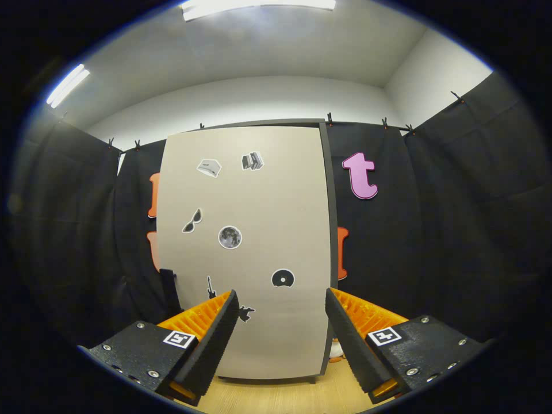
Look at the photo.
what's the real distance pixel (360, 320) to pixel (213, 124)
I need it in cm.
166.9cm.

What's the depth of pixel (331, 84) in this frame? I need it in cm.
147.3cm.

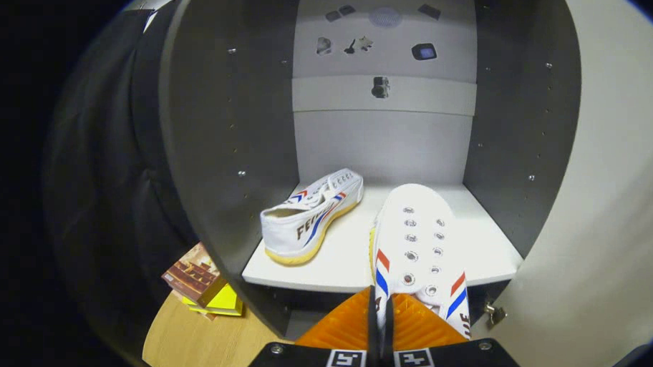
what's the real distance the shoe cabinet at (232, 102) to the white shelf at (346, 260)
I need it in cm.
23.6cm.

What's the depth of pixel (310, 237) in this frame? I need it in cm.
25.5cm.

